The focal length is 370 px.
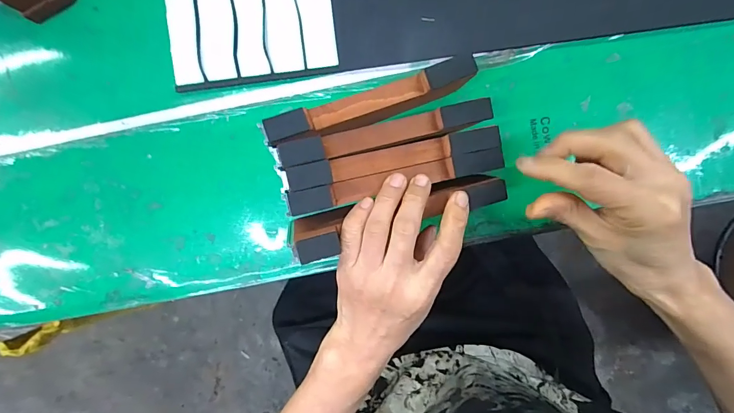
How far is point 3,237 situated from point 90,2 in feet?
0.721

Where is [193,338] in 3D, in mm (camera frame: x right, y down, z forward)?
(-474, 361, 1045)

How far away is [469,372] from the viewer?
0.266m

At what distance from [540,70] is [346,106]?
16.6 cm

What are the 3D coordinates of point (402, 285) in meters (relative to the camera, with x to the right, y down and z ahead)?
(0.023, 0.051, 0.240)

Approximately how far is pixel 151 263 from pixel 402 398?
24.4cm

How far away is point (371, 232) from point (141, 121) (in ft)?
0.770

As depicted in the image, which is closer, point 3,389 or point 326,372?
point 326,372

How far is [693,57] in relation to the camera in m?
0.286

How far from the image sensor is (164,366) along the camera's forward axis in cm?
106.7

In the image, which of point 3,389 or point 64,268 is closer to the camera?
point 64,268

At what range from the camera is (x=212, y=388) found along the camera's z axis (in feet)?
3.501

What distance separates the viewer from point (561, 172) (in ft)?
0.688

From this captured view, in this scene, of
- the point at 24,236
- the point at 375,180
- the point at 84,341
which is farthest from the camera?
the point at 84,341

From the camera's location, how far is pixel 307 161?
0.239 metres

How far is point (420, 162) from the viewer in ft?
0.870

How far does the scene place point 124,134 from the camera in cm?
32.9

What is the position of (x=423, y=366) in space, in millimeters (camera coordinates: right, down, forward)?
(48, 136, 320)

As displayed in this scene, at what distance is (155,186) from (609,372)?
3.720 ft

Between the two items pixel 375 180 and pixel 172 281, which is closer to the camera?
pixel 375 180

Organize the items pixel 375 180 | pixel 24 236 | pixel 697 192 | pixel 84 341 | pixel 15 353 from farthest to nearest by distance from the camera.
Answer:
1. pixel 84 341
2. pixel 15 353
3. pixel 24 236
4. pixel 697 192
5. pixel 375 180

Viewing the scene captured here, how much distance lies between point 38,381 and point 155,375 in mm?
377

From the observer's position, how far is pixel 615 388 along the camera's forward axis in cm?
96.2
